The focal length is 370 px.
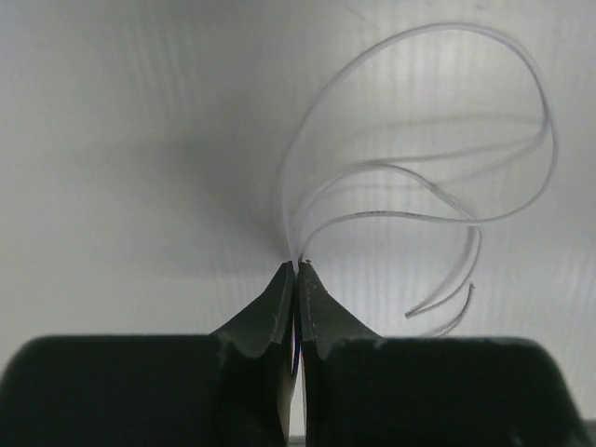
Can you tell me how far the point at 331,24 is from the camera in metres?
0.111

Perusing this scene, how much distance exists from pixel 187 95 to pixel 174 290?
0.082 meters

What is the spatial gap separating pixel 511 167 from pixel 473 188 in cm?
1.5

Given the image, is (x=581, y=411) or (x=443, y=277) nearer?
(x=443, y=277)

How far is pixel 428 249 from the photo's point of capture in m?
0.147

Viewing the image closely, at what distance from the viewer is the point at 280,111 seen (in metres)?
0.124

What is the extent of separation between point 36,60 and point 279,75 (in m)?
0.079

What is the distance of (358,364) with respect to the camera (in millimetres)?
31

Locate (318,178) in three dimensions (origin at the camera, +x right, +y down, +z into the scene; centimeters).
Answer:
(0.7, -1.9, 13.4)

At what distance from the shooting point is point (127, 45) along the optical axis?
115 mm

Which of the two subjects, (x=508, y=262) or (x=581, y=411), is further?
(x=581, y=411)

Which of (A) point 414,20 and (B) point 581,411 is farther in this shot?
(B) point 581,411

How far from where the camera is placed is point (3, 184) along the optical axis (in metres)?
0.137

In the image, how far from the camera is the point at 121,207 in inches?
5.52

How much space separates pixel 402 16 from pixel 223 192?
0.083 meters

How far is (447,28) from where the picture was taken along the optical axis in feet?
0.365

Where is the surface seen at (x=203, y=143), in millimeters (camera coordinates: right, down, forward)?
(-34, -30, 129)

